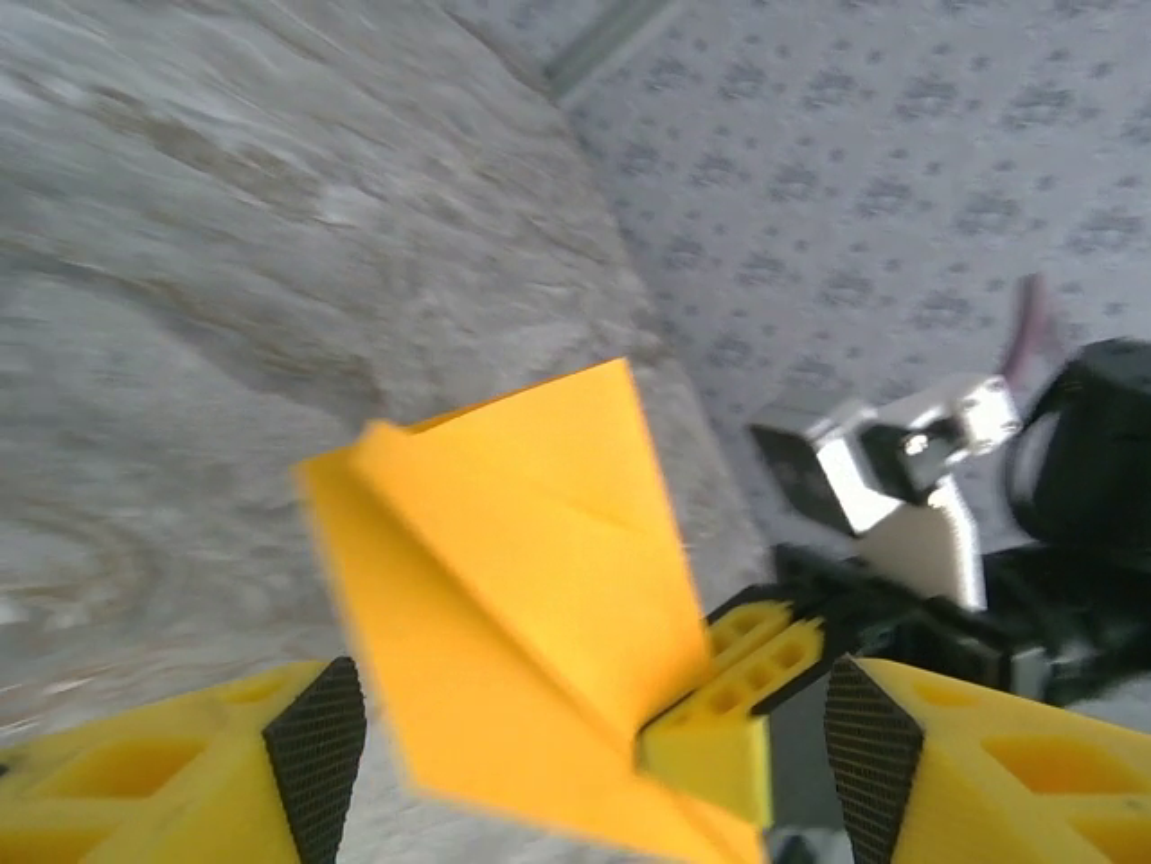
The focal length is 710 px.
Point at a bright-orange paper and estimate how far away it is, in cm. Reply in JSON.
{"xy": [497, 535], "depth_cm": 17.9}
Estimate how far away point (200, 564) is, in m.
0.280
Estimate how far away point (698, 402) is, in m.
0.759
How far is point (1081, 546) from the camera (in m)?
0.229
